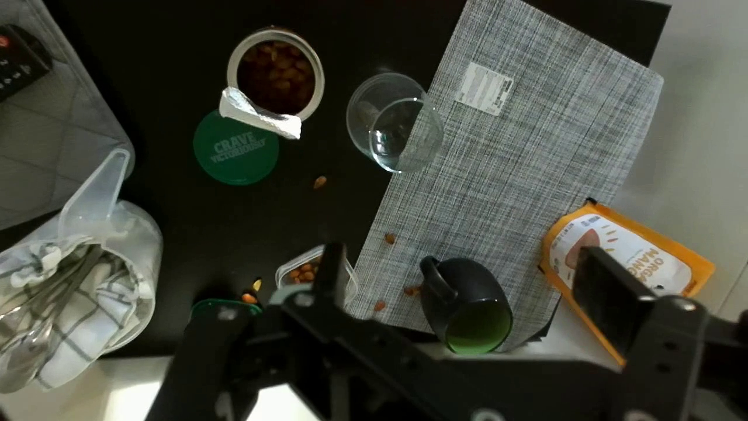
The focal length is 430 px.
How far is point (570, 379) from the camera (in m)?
0.09
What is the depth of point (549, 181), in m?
0.56
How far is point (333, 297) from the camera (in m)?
0.13
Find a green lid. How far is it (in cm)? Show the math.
Location: (235, 147)
Endpoints: (194, 136), (273, 167)
Apparent size = sqrt((273 - 194)^2 + (167 - 136)^2) = 85 px
Physical size ≈ 8.7 cm
Depth = focal length * physical size / apparent size = 430 * 8.7 / 85 = 44.0 cm
